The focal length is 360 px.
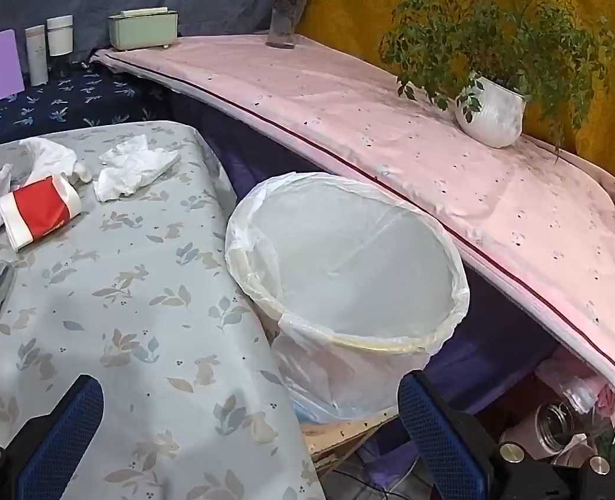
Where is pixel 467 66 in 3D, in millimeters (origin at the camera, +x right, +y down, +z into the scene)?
(375, -415, 696)

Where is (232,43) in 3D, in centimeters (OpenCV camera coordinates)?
(-21.5, -67.5, 102.6)

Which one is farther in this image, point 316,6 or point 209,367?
point 316,6

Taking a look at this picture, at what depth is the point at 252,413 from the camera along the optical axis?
8.56 inches

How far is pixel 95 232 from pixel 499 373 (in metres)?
0.648

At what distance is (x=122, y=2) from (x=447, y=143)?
1.003 m

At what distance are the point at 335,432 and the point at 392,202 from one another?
1.001 ft

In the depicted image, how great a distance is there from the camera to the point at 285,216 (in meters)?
0.438

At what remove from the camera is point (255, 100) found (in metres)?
0.558

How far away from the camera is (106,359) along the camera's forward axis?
221mm

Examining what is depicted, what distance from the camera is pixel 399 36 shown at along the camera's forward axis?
672 millimetres

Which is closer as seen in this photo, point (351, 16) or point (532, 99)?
point (532, 99)

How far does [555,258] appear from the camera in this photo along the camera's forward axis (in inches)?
15.90

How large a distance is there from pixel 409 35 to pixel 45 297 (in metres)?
0.772

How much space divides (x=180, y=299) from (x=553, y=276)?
0.410 m

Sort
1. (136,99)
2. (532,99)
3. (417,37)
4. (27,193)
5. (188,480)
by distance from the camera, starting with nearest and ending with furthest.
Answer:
(188,480)
(27,193)
(532,99)
(417,37)
(136,99)

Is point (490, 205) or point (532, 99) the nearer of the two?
point (490, 205)

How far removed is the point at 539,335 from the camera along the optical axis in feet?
1.604

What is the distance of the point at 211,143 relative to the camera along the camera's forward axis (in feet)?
2.848

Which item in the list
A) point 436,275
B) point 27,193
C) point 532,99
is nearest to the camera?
point 27,193

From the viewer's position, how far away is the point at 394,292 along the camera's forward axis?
468 mm

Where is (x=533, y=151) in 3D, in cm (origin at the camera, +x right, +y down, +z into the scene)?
(58.3, -25.5, 77.7)

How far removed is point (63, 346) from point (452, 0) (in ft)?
3.311
